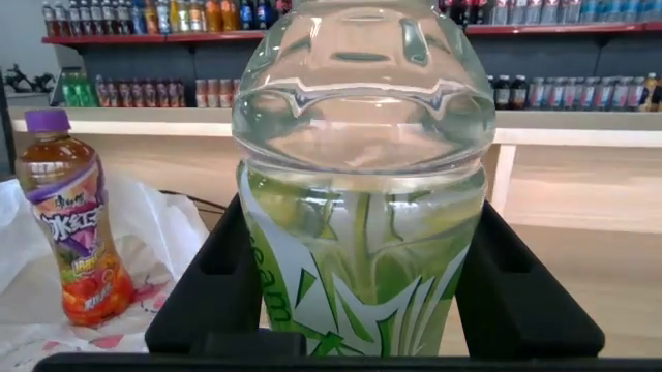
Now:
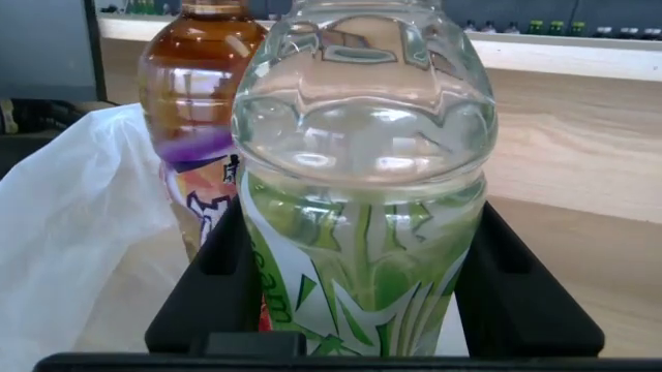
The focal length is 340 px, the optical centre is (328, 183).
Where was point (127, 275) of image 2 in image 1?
[26, 278]
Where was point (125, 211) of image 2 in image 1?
[24, 238]
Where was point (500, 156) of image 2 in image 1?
hidden
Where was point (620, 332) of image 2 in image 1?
hidden
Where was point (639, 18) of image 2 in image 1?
[497, 68]
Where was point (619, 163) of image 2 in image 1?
hidden
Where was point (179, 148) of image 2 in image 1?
[31, 194]
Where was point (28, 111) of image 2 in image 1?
out of view
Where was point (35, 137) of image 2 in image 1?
out of view
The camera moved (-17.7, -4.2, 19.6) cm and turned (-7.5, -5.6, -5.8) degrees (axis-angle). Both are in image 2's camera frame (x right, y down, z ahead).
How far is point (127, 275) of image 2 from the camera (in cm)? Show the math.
In image 1: (26, 278)
Lens distortion: small
With the camera's turn undone = (26, 278) rotated by (7.5, 5.6, 5.8) degrees = (81, 200)
Parallax in y = 200 - 275 = -75 px
Pixels from centre = 200 - 183 = 17 px
Depth = (focal length · move down - pixels from centre · move ahead) / parallax = (340 · (-4.2) - 17 · 19.6) / (-75) = (-1428 - 333.2) / (-75) = -1761.2 / (-75) = 23.5 cm
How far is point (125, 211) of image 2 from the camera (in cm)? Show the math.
In image 1: (24, 238)
Lens distortion: small
With the camera's turn undone = (24, 238) rotated by (7.5, 5.6, 5.8) degrees = (79, 164)
Parallax in y = 164 - 211 = -47 px
Pixels from centre = 164 - 183 = -19 px
Depth = (focal length · move down - pixels from centre · move ahead) / parallax = (340 · (-4.2) - (-19) · 19.6) / (-47) = (-1428 - (-372.4)) / (-47) = -1055.6 / (-47) = 22.5 cm
